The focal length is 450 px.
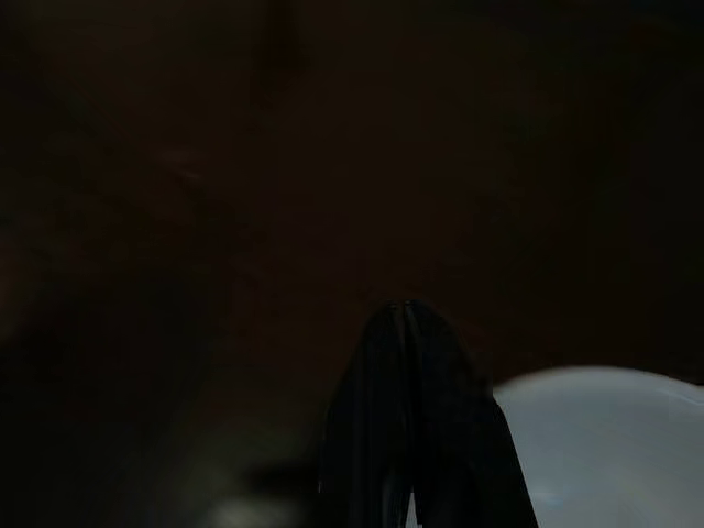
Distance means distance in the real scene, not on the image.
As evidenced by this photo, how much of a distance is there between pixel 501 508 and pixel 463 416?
0.013m

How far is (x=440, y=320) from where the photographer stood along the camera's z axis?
92 millimetres

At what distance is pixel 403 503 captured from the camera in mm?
66

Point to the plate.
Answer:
(598, 441)

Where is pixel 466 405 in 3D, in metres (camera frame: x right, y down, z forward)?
(0.018, 0.024, 0.071)

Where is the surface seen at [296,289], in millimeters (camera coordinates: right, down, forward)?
(-28, 16, 217)

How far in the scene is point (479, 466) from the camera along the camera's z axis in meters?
0.062

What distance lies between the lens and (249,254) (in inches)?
8.77

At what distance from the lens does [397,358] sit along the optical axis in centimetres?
8.0

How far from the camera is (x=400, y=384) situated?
74 mm

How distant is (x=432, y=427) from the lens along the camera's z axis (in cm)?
6.5

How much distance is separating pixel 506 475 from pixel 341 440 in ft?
0.080

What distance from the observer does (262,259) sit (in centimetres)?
22.2
